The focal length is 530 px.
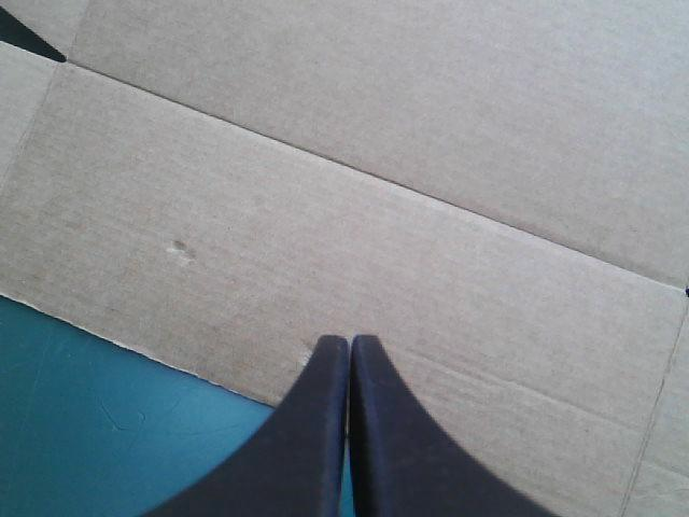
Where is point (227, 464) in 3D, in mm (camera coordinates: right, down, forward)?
(-15, 30, 70)

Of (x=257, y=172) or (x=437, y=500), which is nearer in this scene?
(x=437, y=500)

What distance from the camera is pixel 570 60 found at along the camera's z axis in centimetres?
23.1

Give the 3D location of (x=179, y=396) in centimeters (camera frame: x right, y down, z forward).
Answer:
(-6.5, 6.4, 21.1)

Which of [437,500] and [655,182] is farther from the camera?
[655,182]

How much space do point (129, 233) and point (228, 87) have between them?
0.243 feet

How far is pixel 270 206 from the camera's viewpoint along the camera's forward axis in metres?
0.22

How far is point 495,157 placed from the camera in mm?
224

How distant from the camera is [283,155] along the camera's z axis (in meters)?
0.23

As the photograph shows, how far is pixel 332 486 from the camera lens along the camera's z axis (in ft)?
0.21

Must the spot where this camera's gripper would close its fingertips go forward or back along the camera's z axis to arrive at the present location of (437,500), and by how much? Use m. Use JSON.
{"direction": "back", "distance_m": 0.060}

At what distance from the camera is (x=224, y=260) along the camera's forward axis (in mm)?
220

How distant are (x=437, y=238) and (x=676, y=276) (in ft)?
0.32

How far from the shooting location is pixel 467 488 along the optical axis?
0.07 m

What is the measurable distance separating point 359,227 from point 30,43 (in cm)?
16.4

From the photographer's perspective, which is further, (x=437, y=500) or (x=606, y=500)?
(x=606, y=500)

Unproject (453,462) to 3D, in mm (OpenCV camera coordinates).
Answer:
(15, 31, 72)

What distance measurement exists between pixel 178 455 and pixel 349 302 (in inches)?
3.44

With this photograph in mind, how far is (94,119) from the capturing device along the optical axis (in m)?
0.23

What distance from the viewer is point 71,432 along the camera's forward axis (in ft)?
0.67

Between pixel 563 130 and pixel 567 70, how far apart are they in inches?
1.06

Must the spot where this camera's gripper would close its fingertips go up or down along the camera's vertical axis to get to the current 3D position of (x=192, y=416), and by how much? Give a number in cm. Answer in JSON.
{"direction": "down", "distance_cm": 3.9}

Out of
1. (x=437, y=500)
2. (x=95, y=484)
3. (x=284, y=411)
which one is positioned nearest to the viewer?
(x=437, y=500)

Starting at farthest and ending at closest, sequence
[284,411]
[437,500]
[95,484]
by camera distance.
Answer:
1. [95,484]
2. [284,411]
3. [437,500]

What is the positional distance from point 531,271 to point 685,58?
11.7cm

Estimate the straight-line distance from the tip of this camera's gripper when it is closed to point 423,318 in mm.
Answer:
98

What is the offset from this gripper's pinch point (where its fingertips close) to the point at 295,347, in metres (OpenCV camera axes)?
(-0.021, 0.014, 0.092)
